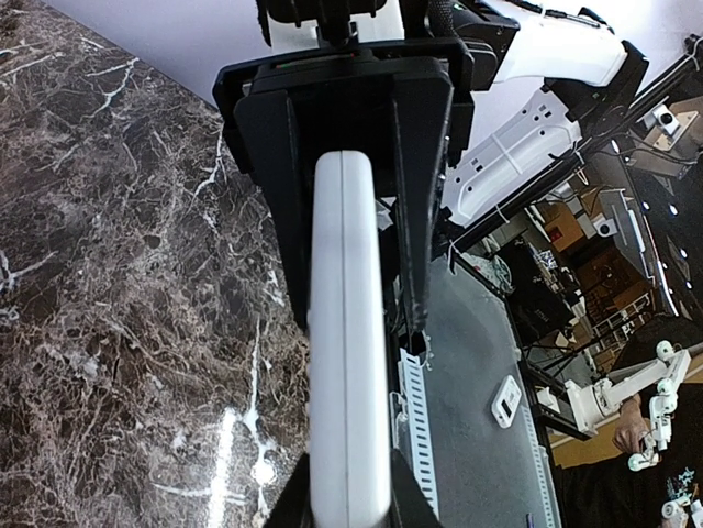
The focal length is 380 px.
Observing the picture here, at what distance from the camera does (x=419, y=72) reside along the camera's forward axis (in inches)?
4.48

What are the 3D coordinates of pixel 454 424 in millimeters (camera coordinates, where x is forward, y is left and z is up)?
(467, -152, -215)

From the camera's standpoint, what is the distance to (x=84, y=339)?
0.726 feet

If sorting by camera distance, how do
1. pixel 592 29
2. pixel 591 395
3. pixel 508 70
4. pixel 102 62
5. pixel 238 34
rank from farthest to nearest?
pixel 591 395, pixel 238 34, pixel 102 62, pixel 592 29, pixel 508 70

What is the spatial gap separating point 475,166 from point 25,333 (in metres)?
0.458

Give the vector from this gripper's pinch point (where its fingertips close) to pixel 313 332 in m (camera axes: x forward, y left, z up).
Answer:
(-0.009, 0.009, 0.039)

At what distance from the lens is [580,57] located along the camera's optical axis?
0.246m

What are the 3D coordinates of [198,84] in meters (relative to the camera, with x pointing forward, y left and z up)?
(0.500, 0.219, 0.275)

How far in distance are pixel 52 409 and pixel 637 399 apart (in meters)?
1.115

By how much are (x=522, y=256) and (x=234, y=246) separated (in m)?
3.602

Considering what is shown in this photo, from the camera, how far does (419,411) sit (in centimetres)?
43.3

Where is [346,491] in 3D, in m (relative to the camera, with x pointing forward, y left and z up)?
(0.064, -0.001, -0.044)

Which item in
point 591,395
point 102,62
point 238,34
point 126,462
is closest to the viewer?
point 126,462

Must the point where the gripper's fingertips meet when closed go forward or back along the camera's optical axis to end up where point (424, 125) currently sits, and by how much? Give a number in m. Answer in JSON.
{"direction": "forward", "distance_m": 0.017}

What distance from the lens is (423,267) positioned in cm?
10.5

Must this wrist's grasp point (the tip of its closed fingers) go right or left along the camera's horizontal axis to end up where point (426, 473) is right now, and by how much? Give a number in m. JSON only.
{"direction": "right", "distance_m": 0.093}

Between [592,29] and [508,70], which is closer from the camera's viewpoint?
[508,70]

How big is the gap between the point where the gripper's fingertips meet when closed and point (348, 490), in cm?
3.0

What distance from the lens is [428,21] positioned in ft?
0.579

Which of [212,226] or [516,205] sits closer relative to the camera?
[212,226]

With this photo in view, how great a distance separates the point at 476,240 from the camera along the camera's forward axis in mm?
771

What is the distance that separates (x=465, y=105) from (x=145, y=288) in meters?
0.269

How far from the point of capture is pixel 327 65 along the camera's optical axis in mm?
124

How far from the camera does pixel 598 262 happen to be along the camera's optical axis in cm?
419.3

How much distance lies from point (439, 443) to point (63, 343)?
0.417m

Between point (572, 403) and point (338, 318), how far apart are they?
104.0cm
